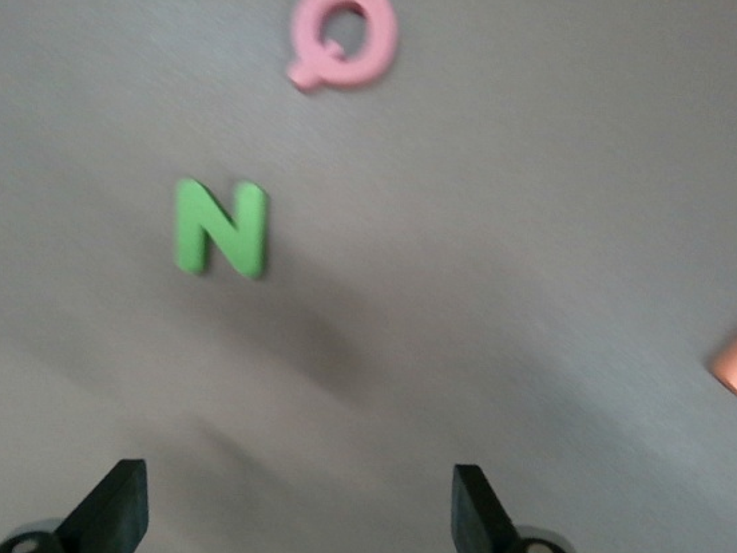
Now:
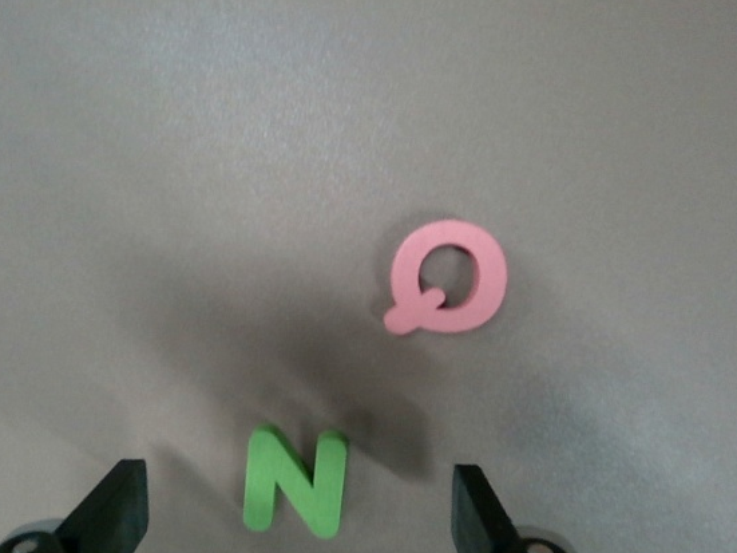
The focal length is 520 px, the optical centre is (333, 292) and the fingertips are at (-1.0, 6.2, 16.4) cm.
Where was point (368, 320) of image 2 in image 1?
[278, 82]
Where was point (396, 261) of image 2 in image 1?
[297, 19]
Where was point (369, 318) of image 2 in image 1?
[279, 78]
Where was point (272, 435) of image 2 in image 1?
[196, 184]
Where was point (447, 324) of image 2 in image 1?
[348, 76]
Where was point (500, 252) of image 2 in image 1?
[387, 1]
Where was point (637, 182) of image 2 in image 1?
out of view
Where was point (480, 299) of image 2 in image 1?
[375, 47]
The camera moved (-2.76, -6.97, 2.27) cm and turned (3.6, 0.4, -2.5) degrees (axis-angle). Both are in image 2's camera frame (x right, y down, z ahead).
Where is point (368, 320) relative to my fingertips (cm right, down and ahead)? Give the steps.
Same point in image 1: (278, 82)
Lens distortion: small
Corrected for the turn = (278, 82) rotated by (-3.6, -0.4, 2.5) degrees = (284, 117)
Parallax in y = 117 - 320 = -203 px
Pixels from centre = 117 - 292 = -175 px
Depth = (focal length * move down - pixels from centre * move ahead) / parallax = (520 * (-6.97) - (-175) * 2.27) / (-203) = (-3624.4 - (-397.25)) / (-203) = -3227.15 / (-203) = 15.9 cm
Right of the camera = (x - centre x) * depth / focal length = (368 - 333) * 15.9 / 520 = 1.1 cm
Down from the camera = (y - centre y) * depth / focal length = (320 - 292) * 15.9 / 520 = 0.9 cm
Offset = (right, down, depth) - fingertips = (1.1, 0.9, 15.9) - (-1.0, 6.2, 16.4) = (2.1, -5.3, -0.5) cm
Between the fingers? no
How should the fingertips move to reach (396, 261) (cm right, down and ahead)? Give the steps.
Same point in image 1: (297, 19)
Lens distortion: small
Corrected for the turn = (297, 19) rotated by (-3.6, -0.4, 2.5) degrees = (305, 58)
Parallax in y = 58 - 261 = -203 px
Pixels from centre = 58 - 292 = -234 px
Depth = (focal length * move down - pixels from centre * move ahead) / parallax = (520 * (-6.97) - (-234) * 2.27) / (-203) = (-3624.4 - (-531.18)) / (-203) = -3093.22 / (-203) = 15.2 cm
Right of the camera = (x - centre x) * depth / focal length = (396 - 333) * 15.2 / 520 = 1.8 cm
Down from the camera = (y - centre y) * depth / focal length = (261 - 292) * 15.2 / 520 = -0.9 cm
Offset = (right, down, depth) - fingertips = (1.8, -0.9, 15.2) - (-1.0, 6.2, 16.4) = (2.8, -7.1, -1.2) cm
Between the fingers? no
